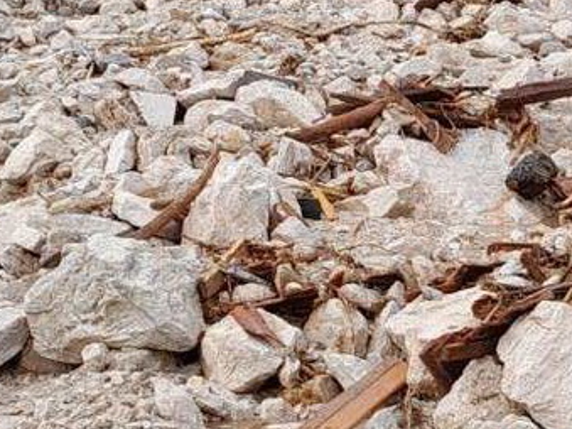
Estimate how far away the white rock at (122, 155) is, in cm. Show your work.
Opposite edges: (124, 129), (118, 175)
Actual size ≈ 29.3 cm
Size in the image = √((124 − 118)² + (175 − 129)²) = 46 px
Focal length ≈ 1310 px
Depth = focal length × actual size / size in the image = 1310 × 29.3 / 46 = 834.4 cm
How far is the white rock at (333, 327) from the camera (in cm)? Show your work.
Opposite edges: (303, 328), (370, 328)
Actual size ≈ 29.8 cm
Size in the image = 370 − 303 = 67 px
Depth = focal length × actual size / size in the image = 1310 × 29.8 / 67 = 582.7 cm
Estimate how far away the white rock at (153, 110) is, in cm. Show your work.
Opposite edges: (132, 102), (177, 102)
Actual size ≈ 31.9 cm
Size in the image = 177 − 132 = 45 px
Depth = focal length × actual size / size in the image = 1310 × 31.9 / 45 = 928.6 cm
